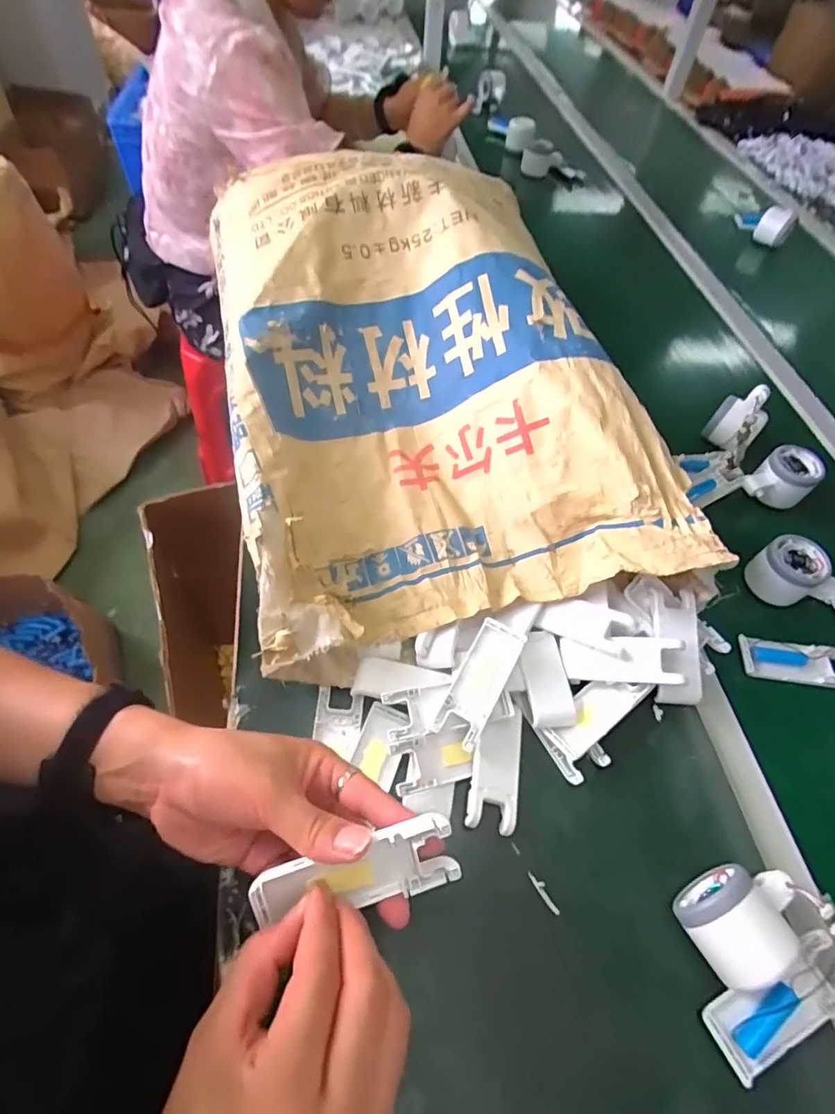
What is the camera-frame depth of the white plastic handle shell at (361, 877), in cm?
27.0
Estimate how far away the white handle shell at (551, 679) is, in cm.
45.0
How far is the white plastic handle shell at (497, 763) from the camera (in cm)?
41.5
